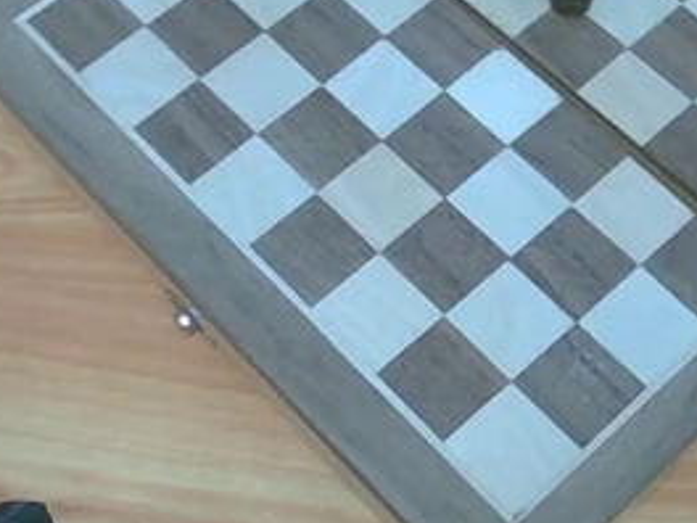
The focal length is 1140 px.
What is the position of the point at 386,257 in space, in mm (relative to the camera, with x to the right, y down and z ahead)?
(13, -1, 377)

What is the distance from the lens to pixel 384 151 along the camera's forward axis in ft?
1.299

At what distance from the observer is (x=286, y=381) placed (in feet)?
1.175

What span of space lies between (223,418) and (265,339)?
0.112ft

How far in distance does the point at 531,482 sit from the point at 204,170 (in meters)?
0.152

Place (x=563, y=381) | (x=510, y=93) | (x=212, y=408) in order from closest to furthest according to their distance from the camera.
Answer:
(x=563, y=381)
(x=212, y=408)
(x=510, y=93)

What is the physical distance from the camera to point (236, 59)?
41.4 cm

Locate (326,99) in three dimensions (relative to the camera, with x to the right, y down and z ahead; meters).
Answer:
(-0.008, -0.055, 0.406)

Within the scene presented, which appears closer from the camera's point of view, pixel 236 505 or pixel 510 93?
pixel 236 505

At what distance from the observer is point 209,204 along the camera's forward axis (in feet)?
1.271

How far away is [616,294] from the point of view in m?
0.370

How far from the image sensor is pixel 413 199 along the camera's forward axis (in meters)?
0.387

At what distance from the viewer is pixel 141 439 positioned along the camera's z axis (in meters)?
0.375

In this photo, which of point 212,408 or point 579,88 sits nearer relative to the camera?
point 212,408

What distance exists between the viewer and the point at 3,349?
0.391 m

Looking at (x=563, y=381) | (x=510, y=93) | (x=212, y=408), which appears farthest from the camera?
(x=510, y=93)

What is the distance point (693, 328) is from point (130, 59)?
21.5 cm

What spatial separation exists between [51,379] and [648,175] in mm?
213

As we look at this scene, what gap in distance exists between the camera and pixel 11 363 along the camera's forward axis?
0.388 meters

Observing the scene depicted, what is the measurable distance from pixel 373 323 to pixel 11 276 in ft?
0.432

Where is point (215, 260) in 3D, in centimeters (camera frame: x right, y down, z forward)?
(-4.4, 0.0, 37.8)

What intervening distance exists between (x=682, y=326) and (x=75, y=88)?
0.223 m

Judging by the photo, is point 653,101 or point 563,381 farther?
point 653,101
